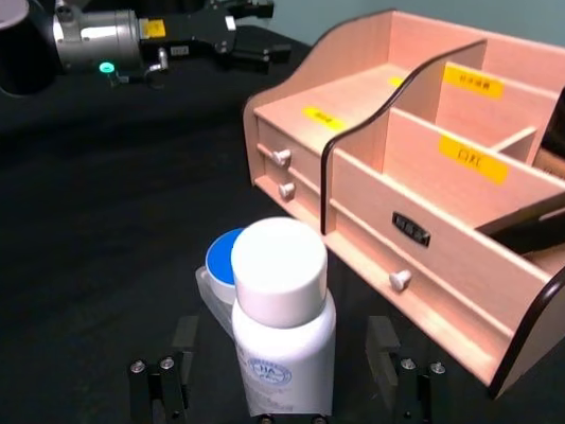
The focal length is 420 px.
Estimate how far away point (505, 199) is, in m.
0.262
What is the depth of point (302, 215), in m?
0.381
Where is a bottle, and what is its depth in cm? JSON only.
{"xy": [284, 307], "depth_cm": 14.6}
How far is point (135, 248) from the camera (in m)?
0.371
